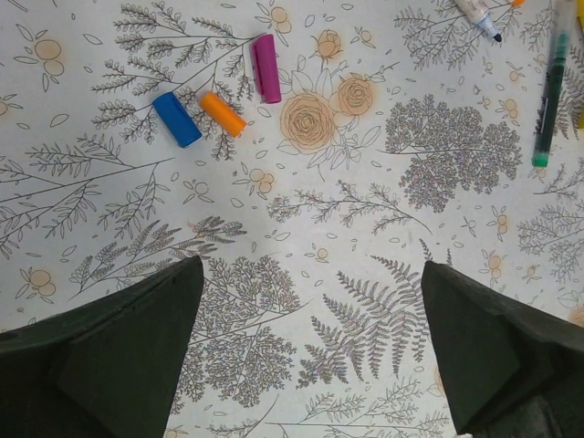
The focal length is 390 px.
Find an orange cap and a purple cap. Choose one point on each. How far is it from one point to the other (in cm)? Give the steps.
Orange cap: at (223, 113), depth ≈ 24.4 cm
Purple cap: at (266, 67), depth ≈ 24.9 cm
Gap in the image plane ≈ 4.1 cm
Depth gap = 24.9 - 24.4 = 0.5 cm
Distance = √(gap in the image plane² + depth gap²) = √(4.1² + 0.5²) = 4.1 cm
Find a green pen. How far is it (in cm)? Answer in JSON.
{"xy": [550, 91], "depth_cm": 33.1}
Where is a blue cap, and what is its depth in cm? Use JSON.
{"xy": [176, 119], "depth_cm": 23.2}
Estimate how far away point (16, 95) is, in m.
0.217
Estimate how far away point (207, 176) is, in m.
0.253
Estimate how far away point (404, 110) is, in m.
0.294
